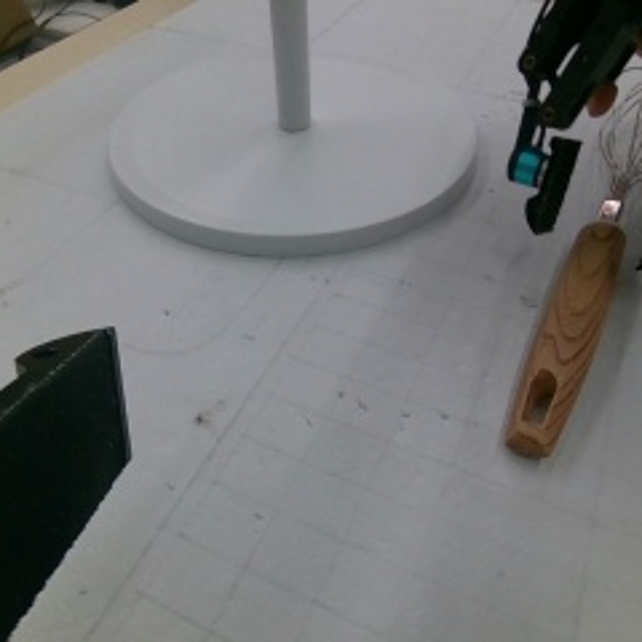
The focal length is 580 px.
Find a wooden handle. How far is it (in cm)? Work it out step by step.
Position in the image: (568, 335)
Edges: (539, 328), (594, 349)
Size in pixels = √((594 - 539)² + (349 - 328)²) = 59 px
Real size ≈ 2.1 cm
Depth = focal length × real size / size in pixels = 580 × 2.1 / 59 = 20.6 cm
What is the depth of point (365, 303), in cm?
25.7
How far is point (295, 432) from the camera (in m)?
0.208
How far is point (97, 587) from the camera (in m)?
0.167
